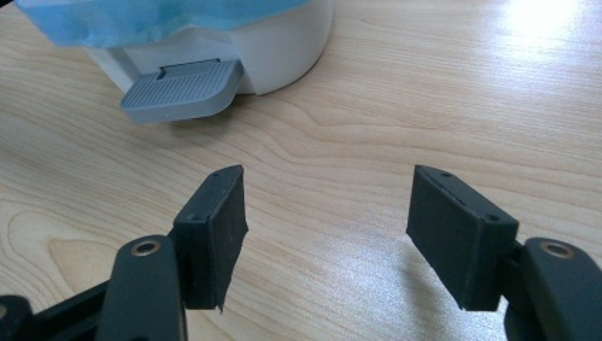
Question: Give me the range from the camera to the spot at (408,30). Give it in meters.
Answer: 0.210

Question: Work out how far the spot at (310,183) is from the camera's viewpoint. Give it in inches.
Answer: 6.0

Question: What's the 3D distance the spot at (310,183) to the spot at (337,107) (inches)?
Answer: 2.1

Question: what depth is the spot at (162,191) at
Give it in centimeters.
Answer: 16.9

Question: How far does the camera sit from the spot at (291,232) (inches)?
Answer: 5.4

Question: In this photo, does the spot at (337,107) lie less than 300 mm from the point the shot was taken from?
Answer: yes

